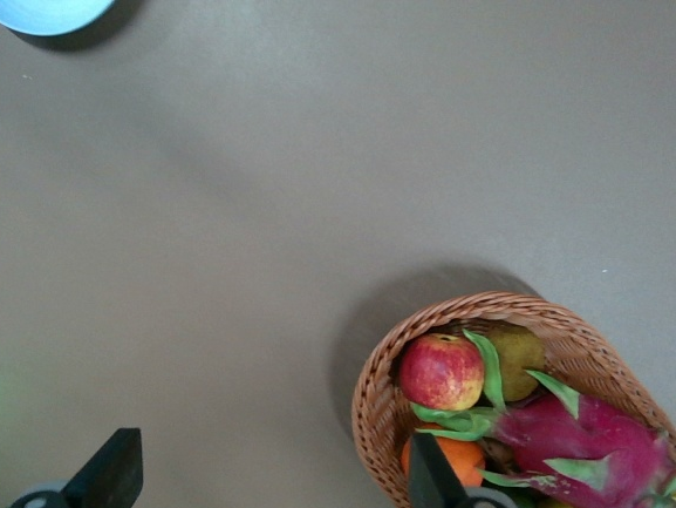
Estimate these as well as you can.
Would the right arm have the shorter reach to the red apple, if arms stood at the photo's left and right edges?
Yes.
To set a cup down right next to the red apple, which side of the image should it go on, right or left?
Right.
